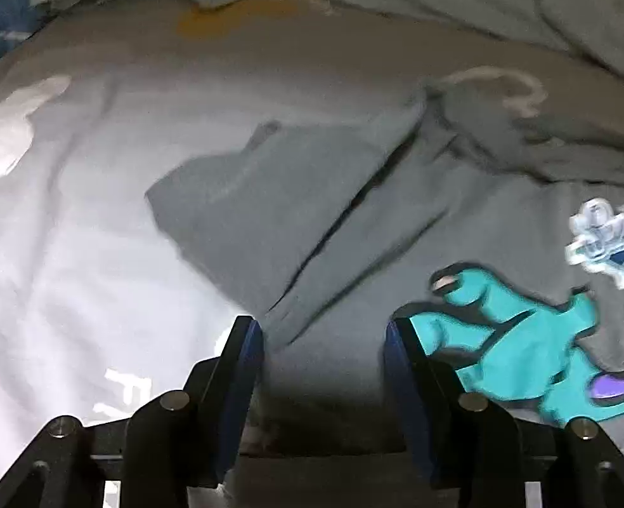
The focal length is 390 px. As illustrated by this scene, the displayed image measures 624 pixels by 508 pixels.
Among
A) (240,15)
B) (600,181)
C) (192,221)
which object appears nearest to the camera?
(192,221)

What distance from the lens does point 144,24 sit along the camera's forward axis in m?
0.33

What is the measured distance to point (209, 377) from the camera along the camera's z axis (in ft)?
0.30

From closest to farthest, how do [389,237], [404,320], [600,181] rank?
[404,320]
[389,237]
[600,181]

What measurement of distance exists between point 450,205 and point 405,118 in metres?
0.06

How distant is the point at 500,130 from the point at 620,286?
0.405 feet

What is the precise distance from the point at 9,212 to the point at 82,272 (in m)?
0.08

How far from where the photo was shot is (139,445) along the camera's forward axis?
6.5cm

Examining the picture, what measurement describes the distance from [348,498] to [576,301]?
5.73 inches

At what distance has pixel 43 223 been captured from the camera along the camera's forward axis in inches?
7.18

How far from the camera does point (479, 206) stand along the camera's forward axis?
20.2 cm

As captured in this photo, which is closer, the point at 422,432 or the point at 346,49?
the point at 422,432

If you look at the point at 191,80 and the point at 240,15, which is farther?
the point at 240,15

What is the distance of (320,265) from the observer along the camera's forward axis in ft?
0.52

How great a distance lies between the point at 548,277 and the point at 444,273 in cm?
6.0

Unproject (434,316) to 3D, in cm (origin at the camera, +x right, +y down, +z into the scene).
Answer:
(5.3, 2.8, 16.2)

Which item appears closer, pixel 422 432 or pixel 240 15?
pixel 422 432

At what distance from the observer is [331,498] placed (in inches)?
4.61

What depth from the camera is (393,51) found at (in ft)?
1.06

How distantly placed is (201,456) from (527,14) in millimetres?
509

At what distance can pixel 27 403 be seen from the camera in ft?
0.41

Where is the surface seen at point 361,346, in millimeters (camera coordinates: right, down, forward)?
(20, 37, 153)

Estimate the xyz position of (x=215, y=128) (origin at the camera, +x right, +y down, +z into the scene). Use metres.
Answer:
(-0.061, -0.078, 0.232)
